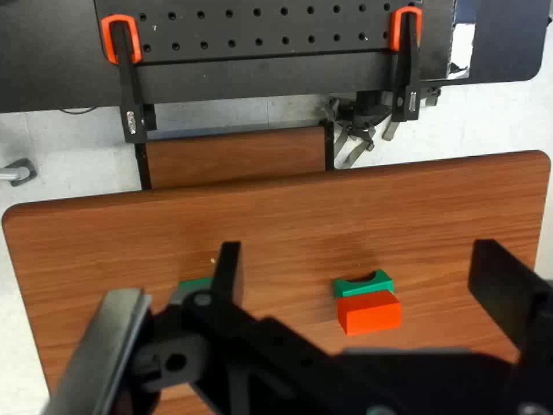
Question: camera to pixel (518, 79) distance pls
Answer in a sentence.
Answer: Pixel (518, 79) has a depth from the camera of 45 cm.

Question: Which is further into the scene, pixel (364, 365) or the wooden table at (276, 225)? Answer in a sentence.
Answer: Of pixel (364, 365) and the wooden table at (276, 225), the one sitting further away is the wooden table at (276, 225).

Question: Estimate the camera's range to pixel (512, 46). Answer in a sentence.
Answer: The distance from the camera to pixel (512, 46) comes out to 44 cm.

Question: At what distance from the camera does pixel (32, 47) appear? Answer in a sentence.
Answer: From the viewpoint of this photo, pixel (32, 47) is 37 cm away.

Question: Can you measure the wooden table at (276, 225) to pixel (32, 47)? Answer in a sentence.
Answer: The wooden table at (276, 225) and pixel (32, 47) are 28 cm apart.

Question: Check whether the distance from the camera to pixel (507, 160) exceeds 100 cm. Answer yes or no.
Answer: no

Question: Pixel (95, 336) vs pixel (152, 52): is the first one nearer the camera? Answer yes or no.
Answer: yes

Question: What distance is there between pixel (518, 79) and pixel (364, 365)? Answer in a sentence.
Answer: Pixel (518, 79) and pixel (364, 365) are 47 cm apart.

